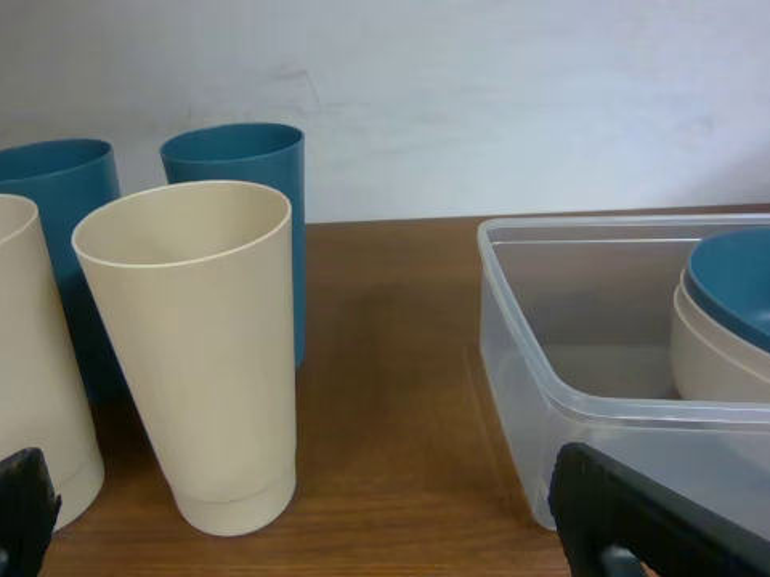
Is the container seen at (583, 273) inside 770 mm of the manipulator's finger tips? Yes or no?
yes
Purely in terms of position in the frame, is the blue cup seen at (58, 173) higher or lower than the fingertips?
The blue cup seen at (58, 173) is higher in the frame.
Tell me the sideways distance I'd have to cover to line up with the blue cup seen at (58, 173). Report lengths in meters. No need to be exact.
Roughly 0.14 m left.
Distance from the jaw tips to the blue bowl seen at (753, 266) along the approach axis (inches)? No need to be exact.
Estimated 9 in.
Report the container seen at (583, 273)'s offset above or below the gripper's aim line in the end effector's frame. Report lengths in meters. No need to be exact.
You'd move 0.08 m down.
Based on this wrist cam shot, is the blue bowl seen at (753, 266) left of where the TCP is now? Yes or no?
no
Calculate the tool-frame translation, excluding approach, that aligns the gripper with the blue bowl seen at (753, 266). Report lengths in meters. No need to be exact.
You'd move 0.29 m right and 0.06 m down.
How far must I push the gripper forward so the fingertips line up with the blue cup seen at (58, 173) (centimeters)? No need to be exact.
About 21 cm.
